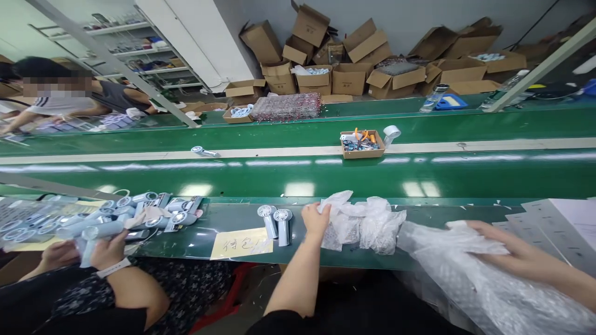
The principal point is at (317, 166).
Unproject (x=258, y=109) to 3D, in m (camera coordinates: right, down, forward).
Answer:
(-0.409, -0.525, 1.009)

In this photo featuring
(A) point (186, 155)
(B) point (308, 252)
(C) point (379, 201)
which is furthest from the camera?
(A) point (186, 155)

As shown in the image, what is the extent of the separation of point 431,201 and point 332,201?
0.410 metres

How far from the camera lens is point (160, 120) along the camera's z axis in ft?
4.573

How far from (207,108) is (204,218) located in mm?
2030

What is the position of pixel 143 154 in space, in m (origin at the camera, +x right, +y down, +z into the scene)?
(-1.144, -0.109, 0.959)

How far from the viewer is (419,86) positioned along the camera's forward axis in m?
2.264

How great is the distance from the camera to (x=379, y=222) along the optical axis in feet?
1.682

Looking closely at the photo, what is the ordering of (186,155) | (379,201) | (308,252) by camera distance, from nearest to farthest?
(308,252)
(379,201)
(186,155)

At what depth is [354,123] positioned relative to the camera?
1046 mm

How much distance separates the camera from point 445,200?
596mm

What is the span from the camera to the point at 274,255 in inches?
19.84

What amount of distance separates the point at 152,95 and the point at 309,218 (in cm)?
132.3

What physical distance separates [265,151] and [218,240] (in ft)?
2.018

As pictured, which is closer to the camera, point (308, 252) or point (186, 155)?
point (308, 252)

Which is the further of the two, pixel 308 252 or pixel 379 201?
pixel 379 201

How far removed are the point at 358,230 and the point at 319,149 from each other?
0.535 meters

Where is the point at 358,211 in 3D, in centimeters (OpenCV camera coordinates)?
(15.3, 21.7, 54.5)

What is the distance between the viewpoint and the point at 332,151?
761mm

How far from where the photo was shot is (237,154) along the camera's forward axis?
857 millimetres

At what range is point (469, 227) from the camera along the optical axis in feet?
0.756

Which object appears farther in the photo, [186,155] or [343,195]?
[186,155]

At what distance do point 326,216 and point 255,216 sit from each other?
1.243 feet
